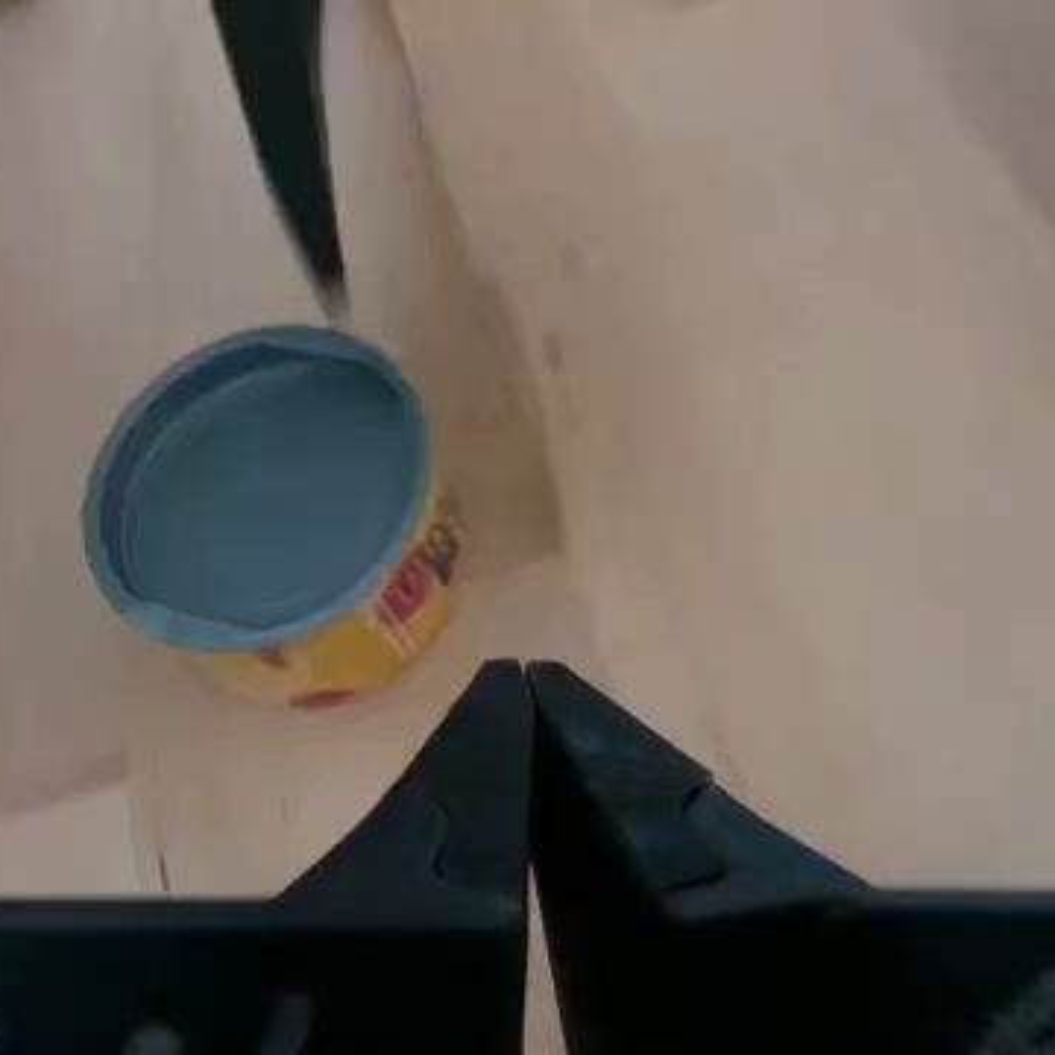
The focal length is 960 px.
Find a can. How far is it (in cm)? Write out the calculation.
Position in the image: (268, 499)
Endpoints: (217, 341), (313, 701)
Apparent size = √((313 − 217)² + (701 − 341)²) = 373 px
Real size ≈ 6.7 cm
Depth = focal length × real size ÷ apparent size = 960 × 6.7 ÷ 373 = 17.2 cm
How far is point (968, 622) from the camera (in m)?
0.161
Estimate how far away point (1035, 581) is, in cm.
16.1
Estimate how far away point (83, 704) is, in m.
0.192
